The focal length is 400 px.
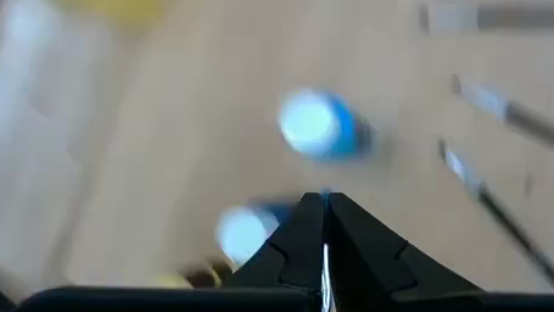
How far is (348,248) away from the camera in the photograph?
0.08 meters

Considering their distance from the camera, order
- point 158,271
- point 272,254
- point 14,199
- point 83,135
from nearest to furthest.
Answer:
point 272,254
point 158,271
point 83,135
point 14,199

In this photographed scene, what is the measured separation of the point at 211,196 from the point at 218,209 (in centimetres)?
1.2

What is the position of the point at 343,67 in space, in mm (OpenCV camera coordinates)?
(49, -64, 283)

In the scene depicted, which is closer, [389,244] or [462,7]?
[389,244]

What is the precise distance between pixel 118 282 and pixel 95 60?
20.9 cm

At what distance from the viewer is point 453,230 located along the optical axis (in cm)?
25.2

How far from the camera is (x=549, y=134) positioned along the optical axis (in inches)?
9.14

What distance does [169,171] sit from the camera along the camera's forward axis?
13.40 inches

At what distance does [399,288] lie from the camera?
0.06 meters

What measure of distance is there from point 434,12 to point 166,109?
22.6 cm

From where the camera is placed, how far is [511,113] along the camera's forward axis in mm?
240

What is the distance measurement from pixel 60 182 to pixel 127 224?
94 millimetres

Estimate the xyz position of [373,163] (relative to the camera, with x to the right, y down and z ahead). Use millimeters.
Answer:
(67, 5, 273)

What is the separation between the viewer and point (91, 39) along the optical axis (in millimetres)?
382

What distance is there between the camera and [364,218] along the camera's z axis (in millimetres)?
88

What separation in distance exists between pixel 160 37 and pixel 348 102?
0.600 feet

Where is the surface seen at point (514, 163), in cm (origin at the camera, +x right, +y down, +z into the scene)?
(14.7, 0.5, 23.9)

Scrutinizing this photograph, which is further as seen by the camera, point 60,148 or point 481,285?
point 60,148

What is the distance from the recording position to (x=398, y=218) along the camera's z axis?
0.871 ft

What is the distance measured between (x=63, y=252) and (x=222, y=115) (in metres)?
0.21

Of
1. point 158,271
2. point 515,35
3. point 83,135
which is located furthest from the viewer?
point 83,135

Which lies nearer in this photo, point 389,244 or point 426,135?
point 389,244
